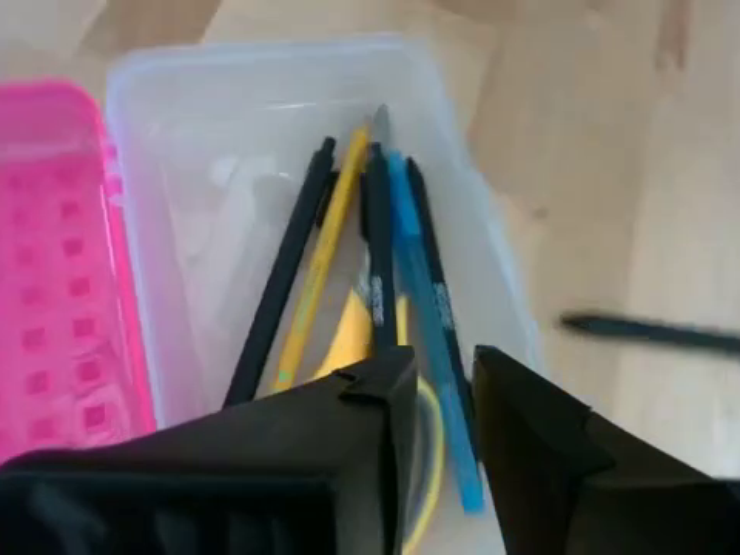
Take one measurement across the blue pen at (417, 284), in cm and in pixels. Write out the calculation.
True size ≈ 15.0 cm
Opposite edges: (386, 150), (472, 512)
Size in pixels = √((472 − 386)² + (512 − 150)²) = 372 px
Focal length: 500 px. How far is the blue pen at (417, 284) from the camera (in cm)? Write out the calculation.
Depth = focal length × true size / size in pixels = 500 × 15.0 / 372 = 20.2 cm
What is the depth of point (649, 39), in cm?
29.2
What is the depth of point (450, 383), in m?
0.191
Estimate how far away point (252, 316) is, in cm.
19.5
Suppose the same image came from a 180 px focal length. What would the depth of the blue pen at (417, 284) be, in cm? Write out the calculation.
Depth = focal length × true size / size in pixels = 180 × 15.0 / 372 = 7.3 cm
